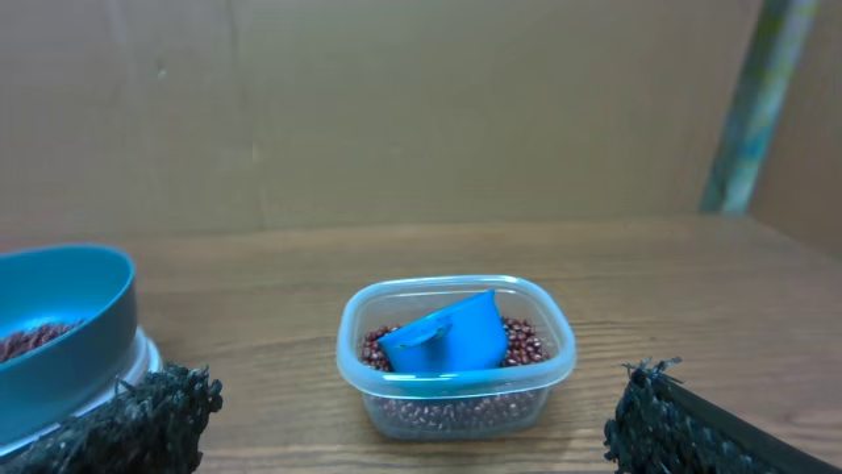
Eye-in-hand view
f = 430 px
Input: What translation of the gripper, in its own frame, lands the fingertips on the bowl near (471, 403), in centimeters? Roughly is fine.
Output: Using the gripper's own axes, the move from the fingertips to the bowl near (471, 403) is 3 centimeters to the right, 14 centimeters down and 13 centimeters forward.
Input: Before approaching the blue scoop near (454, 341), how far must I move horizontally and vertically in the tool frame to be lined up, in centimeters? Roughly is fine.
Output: It's 2 centimeters to the right and 10 centimeters down in the gripper's frame.
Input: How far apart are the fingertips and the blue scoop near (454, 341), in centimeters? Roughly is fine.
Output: That's about 18 centimeters.
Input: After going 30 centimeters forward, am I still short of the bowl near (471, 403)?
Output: nope
